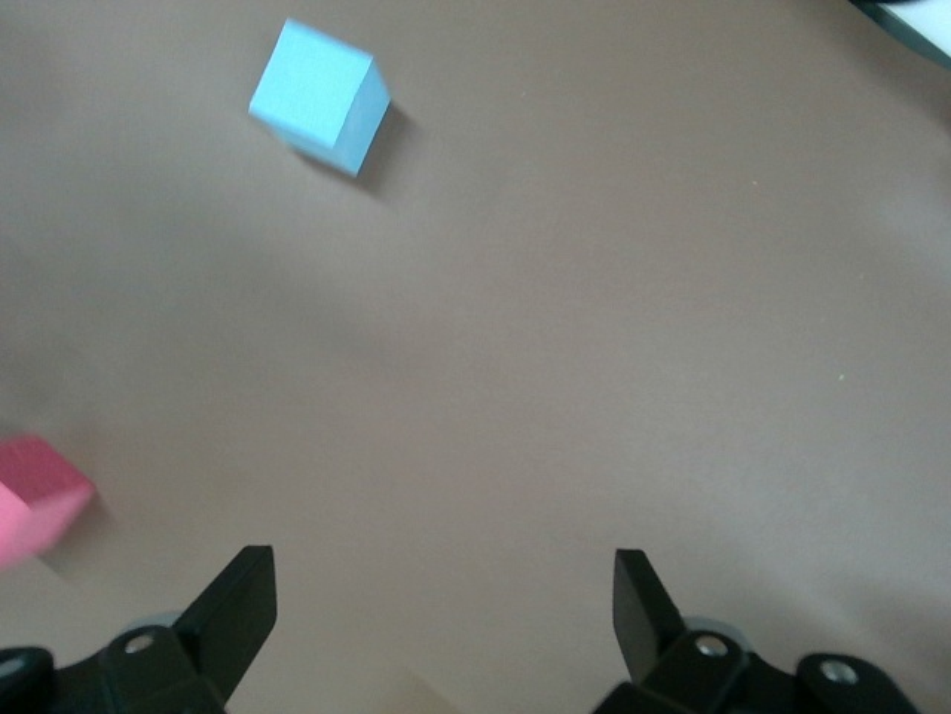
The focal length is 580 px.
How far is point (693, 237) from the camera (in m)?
0.41
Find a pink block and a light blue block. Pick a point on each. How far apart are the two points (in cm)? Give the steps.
Pink block: pixel (37, 506), depth ≈ 37.8 cm
Light blue block: pixel (320, 95), depth ≈ 35.2 cm
Offset in the image plane ≈ 32.4 cm
Depth offset = 37.8 - 35.2 = 2.6 cm
Straight-line distance = sqrt(offset in the image plane^2 + depth offset^2) = sqrt(32.4^2 + 2.6^2) = 32.5 cm
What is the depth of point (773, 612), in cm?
41.5
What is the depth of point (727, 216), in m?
0.41
